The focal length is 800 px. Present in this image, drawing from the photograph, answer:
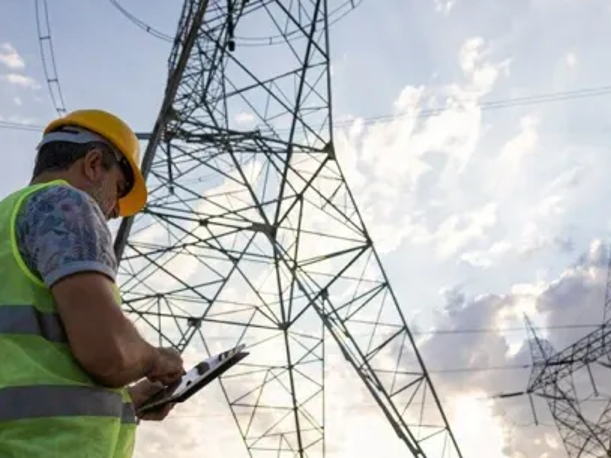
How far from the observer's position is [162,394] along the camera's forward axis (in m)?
2.10

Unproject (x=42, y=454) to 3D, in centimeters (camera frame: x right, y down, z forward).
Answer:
(-52, 44, 156)

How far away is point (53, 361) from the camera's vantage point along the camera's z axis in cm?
162

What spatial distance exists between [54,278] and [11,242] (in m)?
0.20

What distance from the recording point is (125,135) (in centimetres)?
215

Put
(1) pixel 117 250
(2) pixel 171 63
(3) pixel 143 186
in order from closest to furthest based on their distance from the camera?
(3) pixel 143 186, (1) pixel 117 250, (2) pixel 171 63

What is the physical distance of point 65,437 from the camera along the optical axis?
1588 mm

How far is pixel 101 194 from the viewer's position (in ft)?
6.71

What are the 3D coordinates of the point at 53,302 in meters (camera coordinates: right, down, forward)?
(-0.53, 0.15, 1.66)

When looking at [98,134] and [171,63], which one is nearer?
[98,134]

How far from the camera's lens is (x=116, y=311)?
1.61m

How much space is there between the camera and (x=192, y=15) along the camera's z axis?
12536 millimetres

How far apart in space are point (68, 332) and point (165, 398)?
57 centimetres

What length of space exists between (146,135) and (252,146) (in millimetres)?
1608

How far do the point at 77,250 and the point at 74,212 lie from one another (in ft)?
0.36

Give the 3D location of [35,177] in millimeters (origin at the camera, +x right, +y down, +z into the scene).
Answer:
(-681, -129, 2005)

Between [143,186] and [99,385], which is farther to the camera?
[143,186]

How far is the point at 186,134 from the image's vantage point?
1225 cm

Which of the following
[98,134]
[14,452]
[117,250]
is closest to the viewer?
[14,452]

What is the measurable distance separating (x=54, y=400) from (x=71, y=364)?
8 centimetres

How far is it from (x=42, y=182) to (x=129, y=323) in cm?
52

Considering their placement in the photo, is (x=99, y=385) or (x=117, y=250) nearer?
(x=99, y=385)

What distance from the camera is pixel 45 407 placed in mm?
1581
